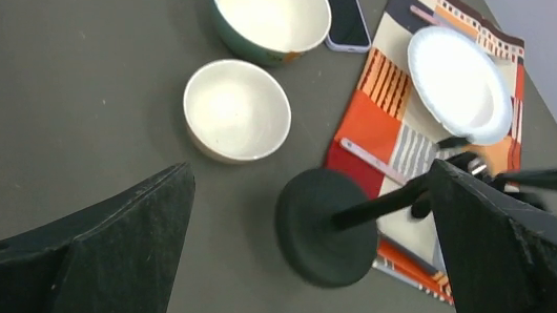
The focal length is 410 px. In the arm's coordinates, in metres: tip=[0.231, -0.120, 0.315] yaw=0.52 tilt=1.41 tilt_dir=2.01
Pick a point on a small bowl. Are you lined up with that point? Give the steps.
Small bowl: pixel (272, 13)
Where the gripper would land if it went straight down: (180, 285)
Gap right in the picture ≈ 0.066 m
Gap up in the picture ≈ 0.351 m
Picture right, in the arm's axes = (cos(yaw), sin(yaw)) = (cos(0.52), sin(0.52)) = (0.868, 0.497)
Picture up, in the arm's axes = (-sin(yaw), cos(yaw)) = (-0.497, 0.868)
Move = gap right × picture right + gap up × picture up = 0.066 × (0.868, 0.497) + 0.351 × (-0.497, 0.868) = (-0.117, 0.337) m
Goal = tip + move = (0.231, -0.120) + (-0.117, 0.337) = (0.114, 0.217) m
Distance to move = √((-0.117)² + 0.337²) = 0.357 m
Lined up (within 0.02 m)? 0.357 ≥ 0.02, so no
